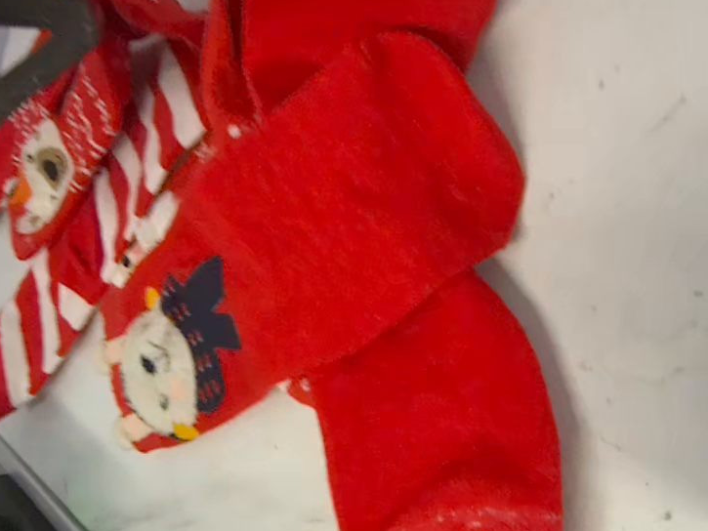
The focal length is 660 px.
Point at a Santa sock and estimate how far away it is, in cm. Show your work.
Location: (359, 200)
Endpoints: (220, 152), (362, 347)
Apparent span = sqrt((362 - 220)**2 + (347 - 152)**2) = 241 px
Physical span ~ 8.0 cm
Distance = focal length * physical span / apparent span = 660 * 8.0 / 241 = 21.9 cm
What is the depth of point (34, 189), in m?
0.398
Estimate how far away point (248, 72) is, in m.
0.221
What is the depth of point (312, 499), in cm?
25.2
